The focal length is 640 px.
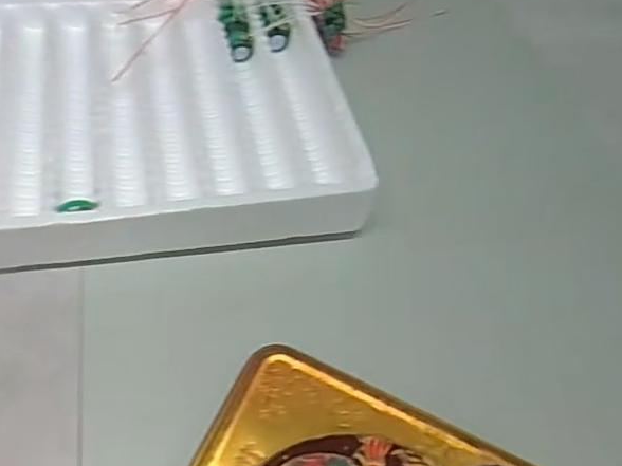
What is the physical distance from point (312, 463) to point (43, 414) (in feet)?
0.474

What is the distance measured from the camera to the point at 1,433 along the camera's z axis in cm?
31.5

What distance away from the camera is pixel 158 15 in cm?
49.2

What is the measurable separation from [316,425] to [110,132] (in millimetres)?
235

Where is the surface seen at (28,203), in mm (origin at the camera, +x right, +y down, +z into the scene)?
(-176, -18, 374)

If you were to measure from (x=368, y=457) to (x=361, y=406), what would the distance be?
27mm

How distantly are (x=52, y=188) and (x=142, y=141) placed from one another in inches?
2.76

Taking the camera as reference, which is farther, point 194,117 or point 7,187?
point 194,117

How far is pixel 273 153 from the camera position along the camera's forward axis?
17.57 inches

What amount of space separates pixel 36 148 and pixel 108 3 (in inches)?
6.04

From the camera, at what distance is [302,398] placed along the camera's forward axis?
1.144 ft

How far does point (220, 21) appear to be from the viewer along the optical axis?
502 millimetres

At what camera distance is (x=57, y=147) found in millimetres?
407

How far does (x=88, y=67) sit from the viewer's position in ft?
1.496

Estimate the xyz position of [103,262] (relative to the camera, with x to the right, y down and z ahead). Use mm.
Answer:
(-129, 18, 379)

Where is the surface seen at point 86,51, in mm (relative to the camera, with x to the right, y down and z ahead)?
(-172, -140, 463)

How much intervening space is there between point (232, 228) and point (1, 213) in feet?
0.473

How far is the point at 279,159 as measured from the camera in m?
0.440

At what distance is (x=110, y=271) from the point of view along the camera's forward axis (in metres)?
0.384

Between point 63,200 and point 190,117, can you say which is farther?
point 190,117
